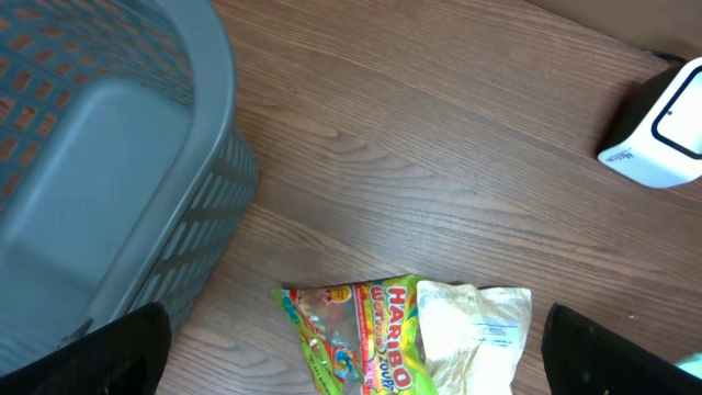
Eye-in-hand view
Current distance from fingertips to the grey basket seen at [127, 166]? 44.3 cm
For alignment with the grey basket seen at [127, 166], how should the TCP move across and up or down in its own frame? 27.8 cm to the left and 8.2 cm down
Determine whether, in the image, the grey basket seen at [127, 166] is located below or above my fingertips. above
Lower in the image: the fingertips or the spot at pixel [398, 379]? the spot at pixel [398, 379]
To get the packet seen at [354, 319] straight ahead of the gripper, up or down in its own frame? down
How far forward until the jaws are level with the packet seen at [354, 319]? 22.0 cm
